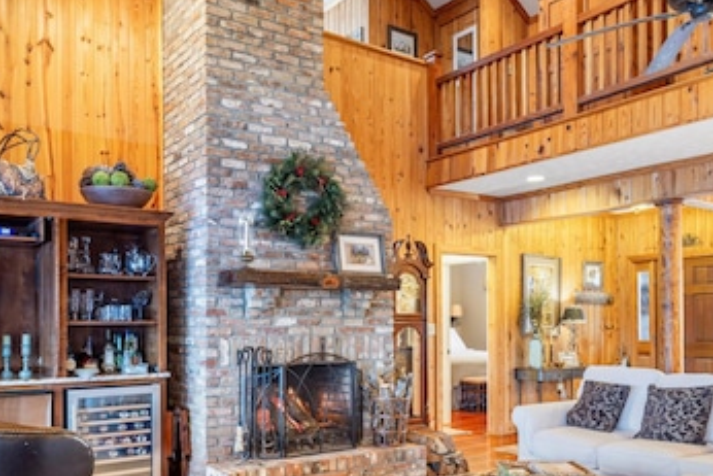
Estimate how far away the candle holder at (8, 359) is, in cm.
456.6
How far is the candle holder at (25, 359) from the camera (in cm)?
458.6
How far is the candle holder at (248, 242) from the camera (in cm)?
505.5
